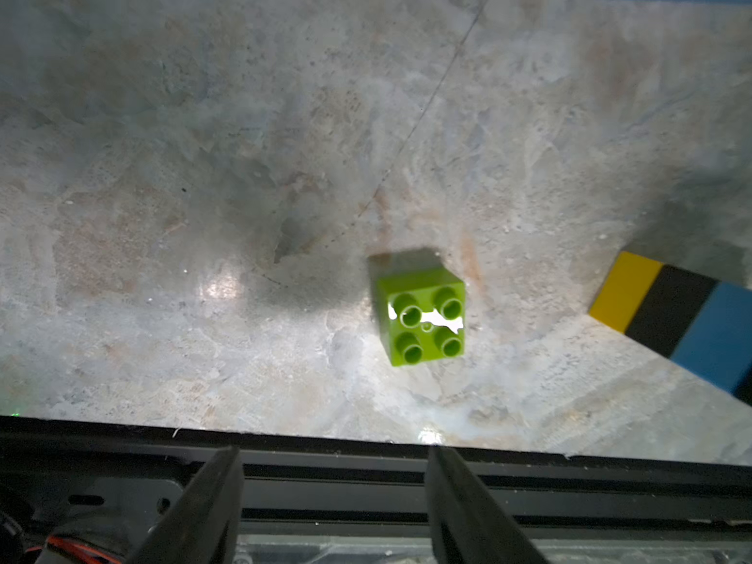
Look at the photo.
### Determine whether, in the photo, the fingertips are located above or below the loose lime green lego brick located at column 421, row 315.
below

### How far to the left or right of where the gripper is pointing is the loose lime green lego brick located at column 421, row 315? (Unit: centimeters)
3.4 cm to the right

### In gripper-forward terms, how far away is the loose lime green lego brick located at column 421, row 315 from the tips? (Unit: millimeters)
43 mm

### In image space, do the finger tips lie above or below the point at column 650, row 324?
below

